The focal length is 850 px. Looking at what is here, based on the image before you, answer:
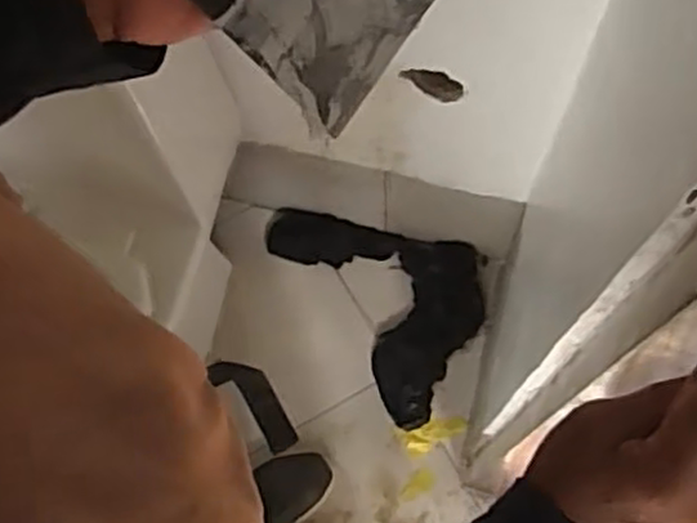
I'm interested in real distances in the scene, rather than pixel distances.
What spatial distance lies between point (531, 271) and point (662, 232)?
0.94 metres

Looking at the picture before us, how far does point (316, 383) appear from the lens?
151.6cm

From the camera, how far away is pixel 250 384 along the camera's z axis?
66.6cm

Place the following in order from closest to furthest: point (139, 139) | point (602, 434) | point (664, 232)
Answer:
1. point (602, 434)
2. point (664, 232)
3. point (139, 139)

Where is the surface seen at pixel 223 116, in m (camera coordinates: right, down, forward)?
(-0.195, -0.228, 1.367)

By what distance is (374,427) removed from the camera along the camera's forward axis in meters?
1.53

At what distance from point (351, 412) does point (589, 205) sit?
22.83 inches

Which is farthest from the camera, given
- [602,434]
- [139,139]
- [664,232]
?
[139,139]

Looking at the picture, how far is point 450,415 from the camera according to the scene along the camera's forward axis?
4.932ft

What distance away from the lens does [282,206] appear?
1.60 metres

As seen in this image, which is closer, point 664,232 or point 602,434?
point 602,434

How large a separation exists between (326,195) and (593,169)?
491mm

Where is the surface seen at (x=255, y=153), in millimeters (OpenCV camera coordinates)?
(-152, -177, 1430)

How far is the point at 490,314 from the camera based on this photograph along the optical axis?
155.8cm

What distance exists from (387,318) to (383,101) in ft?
1.71

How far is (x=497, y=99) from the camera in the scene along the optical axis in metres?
1.04

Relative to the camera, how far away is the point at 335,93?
374mm

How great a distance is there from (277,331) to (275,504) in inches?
12.59

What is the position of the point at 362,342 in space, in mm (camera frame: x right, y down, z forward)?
(28, 148, 1539)

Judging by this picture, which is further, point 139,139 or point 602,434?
point 139,139

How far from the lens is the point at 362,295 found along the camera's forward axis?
157.7cm

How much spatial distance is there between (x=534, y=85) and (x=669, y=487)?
27.74 inches
